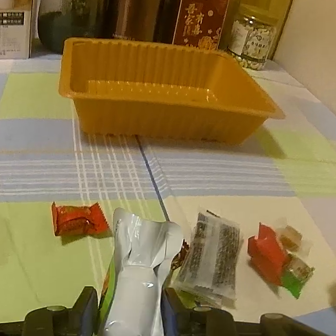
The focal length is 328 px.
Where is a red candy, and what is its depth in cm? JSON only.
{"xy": [78, 221], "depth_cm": 26.6}
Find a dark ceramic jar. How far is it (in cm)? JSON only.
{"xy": [71, 9], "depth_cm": 48.7}
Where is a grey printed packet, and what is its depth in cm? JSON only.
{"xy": [211, 258], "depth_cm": 24.9}
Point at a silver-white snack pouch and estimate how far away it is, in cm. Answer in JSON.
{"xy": [139, 284], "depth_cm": 14.5}
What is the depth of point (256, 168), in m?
0.386
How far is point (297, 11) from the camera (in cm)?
62.2
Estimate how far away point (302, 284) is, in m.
0.258
